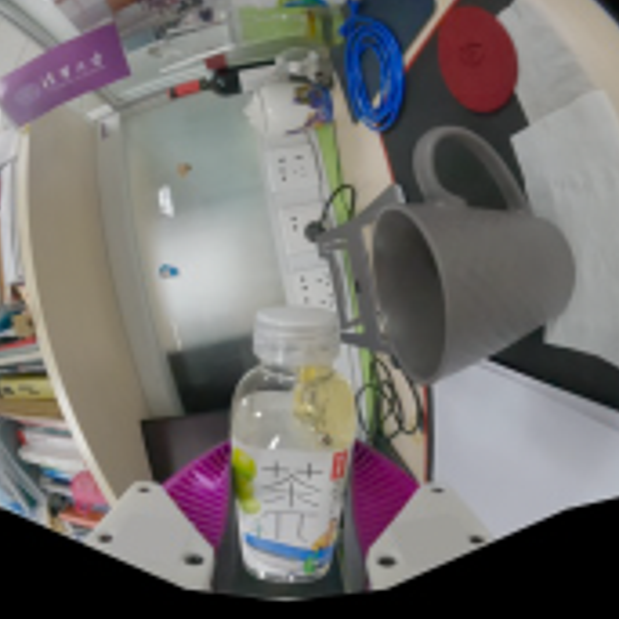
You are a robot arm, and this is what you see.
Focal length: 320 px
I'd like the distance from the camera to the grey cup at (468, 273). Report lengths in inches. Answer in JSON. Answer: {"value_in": 4.0}
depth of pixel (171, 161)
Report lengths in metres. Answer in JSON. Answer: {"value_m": 0.530}
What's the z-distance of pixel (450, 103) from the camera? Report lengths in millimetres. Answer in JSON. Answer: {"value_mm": 191}
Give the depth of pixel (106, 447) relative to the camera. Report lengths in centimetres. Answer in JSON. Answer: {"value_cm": 37.6}
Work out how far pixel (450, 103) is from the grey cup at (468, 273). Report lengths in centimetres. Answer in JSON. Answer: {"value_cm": 18.5}
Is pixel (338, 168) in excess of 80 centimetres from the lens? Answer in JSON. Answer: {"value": false}
